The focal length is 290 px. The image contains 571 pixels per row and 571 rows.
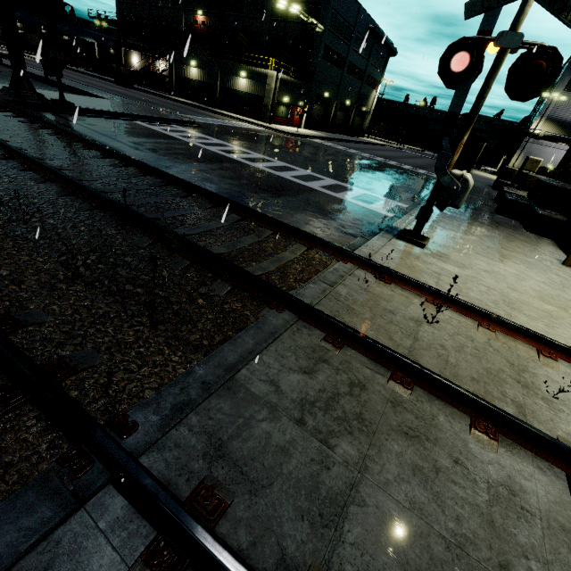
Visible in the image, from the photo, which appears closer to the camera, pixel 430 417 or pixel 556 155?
pixel 430 417

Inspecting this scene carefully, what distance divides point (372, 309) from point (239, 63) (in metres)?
37.7

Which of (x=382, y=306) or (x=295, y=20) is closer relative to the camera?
(x=382, y=306)

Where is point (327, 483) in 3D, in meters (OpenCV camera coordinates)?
(0.30, 1.39, 2.00)

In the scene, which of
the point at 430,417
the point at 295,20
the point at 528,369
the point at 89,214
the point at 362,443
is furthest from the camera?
the point at 295,20

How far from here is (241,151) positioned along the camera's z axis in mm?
14523

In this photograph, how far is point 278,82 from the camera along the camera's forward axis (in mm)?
30953

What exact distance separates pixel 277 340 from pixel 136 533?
187cm

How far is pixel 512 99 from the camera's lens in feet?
18.0

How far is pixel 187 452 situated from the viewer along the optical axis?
198cm

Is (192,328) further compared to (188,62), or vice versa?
(188,62)

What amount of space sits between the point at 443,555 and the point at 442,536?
104 mm

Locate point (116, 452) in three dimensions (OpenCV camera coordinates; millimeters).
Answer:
(-1022, 1012, 1727)

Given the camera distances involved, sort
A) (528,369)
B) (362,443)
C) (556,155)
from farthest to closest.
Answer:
(556,155), (528,369), (362,443)

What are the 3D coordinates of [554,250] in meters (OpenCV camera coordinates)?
(9.02, -1.18, 9.58)

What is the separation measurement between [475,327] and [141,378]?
4425mm

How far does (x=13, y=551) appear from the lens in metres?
1.41

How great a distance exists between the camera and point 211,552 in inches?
56.6

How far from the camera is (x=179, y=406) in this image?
2.22m

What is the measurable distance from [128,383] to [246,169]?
1024cm

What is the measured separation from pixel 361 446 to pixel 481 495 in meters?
0.93

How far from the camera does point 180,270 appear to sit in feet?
13.0

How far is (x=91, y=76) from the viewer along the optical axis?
40594mm
